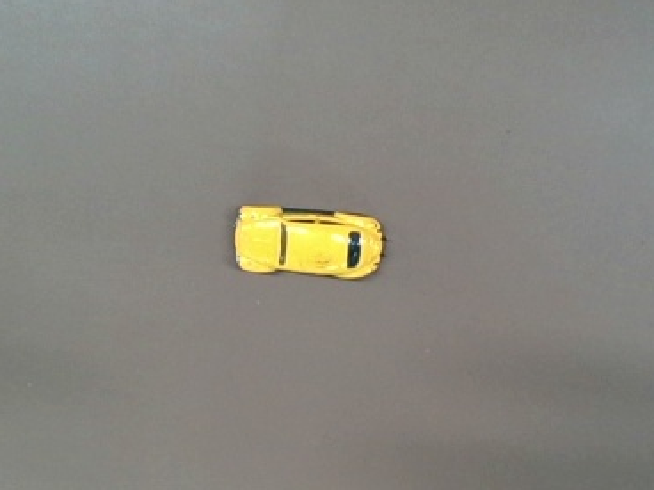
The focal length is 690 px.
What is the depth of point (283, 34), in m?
0.47
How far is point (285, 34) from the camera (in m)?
0.47
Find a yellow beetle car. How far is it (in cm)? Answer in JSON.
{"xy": [304, 240], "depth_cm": 47.8}
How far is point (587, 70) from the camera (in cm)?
47.3
